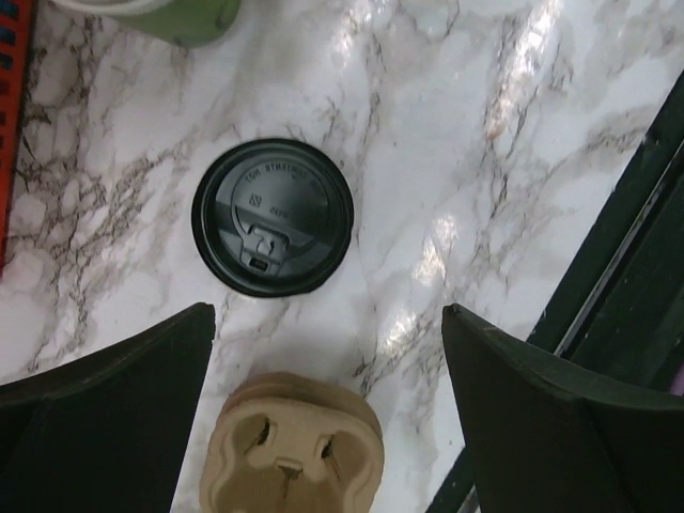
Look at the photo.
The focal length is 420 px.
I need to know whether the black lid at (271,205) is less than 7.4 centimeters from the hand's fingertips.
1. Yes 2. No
2
